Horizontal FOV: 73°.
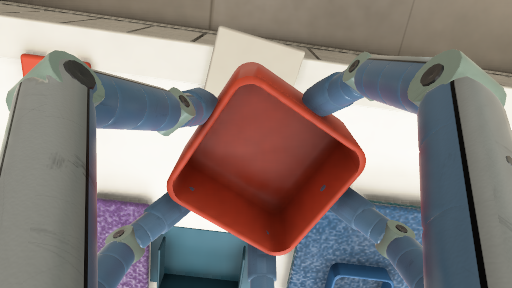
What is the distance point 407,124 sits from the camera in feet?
1.19

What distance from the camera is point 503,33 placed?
106.8 centimetres

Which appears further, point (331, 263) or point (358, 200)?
point (331, 263)

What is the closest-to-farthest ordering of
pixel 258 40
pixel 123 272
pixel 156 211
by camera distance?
pixel 123 272
pixel 156 211
pixel 258 40

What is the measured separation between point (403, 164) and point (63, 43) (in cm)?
36.8

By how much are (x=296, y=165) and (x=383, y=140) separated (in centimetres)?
20.7

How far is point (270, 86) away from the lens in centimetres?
14.0

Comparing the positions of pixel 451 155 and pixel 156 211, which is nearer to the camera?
pixel 451 155

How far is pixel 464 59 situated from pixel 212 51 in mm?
285

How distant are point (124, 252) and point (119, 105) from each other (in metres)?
0.08

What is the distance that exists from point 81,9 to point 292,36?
2.123 feet

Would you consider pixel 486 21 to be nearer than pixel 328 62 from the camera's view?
No

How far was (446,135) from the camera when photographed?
0.06 m

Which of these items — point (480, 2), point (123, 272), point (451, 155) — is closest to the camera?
point (451, 155)

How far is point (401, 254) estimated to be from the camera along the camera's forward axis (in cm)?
13.8

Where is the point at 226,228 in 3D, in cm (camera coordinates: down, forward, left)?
(4.0, 16.6, 1.4)

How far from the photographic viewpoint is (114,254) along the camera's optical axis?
139mm

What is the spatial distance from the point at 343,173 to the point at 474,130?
0.11 m

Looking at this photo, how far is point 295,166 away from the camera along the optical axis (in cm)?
19.6

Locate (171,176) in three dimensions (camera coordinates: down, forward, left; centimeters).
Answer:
(1.5, 15.6, 3.8)

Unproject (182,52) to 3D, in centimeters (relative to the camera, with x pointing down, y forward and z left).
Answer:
(-8.8, 33.3, 7.1)

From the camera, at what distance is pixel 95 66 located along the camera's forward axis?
1.112ft

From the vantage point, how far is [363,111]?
0.36 meters
